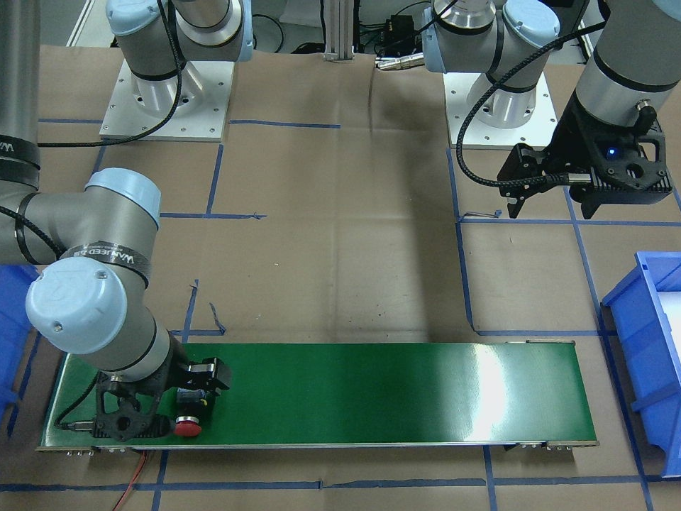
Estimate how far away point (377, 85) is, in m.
1.141
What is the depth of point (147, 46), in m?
0.924
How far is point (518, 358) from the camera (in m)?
0.775
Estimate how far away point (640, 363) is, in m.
0.809
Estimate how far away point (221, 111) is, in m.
1.088
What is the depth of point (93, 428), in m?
0.534
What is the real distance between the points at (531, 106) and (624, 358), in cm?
56.7
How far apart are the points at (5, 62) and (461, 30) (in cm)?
69.8
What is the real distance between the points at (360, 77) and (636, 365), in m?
0.831
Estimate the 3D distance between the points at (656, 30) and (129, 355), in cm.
53.5
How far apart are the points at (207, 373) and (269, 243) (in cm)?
36.4
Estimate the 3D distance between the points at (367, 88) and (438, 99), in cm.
16.6
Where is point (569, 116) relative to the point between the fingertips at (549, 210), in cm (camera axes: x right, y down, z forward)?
-2.7, -7.6, -13.2
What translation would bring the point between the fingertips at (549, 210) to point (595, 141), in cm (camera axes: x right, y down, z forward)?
-1.7, -4.5, -16.2
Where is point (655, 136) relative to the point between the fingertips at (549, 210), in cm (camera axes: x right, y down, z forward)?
3.7, -5.0, -16.1
